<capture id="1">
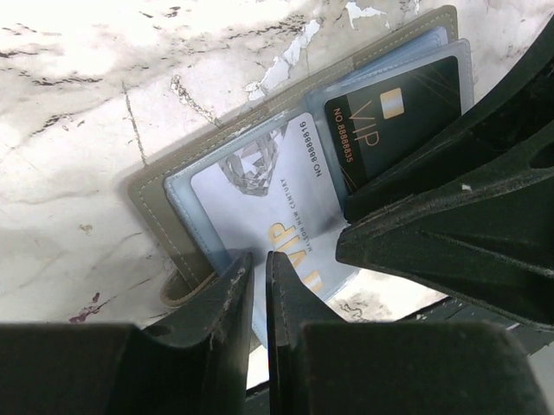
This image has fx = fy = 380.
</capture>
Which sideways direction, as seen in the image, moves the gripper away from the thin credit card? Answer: left
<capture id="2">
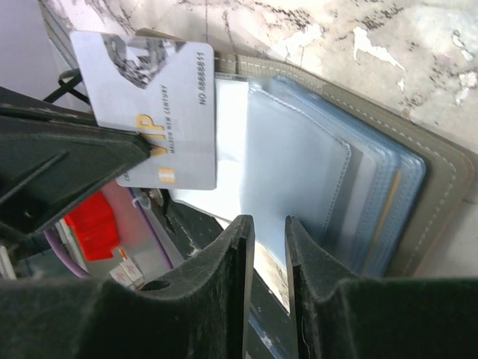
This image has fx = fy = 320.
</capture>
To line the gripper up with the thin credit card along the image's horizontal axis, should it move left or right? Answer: left
